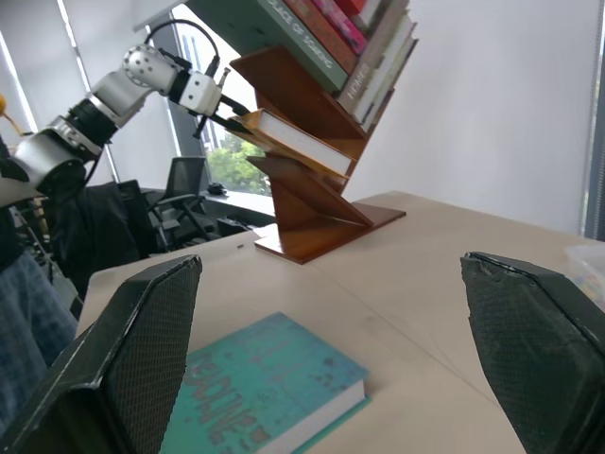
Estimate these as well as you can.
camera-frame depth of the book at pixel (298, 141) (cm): 51
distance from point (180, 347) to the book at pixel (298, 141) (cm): 45
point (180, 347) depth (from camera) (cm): 8
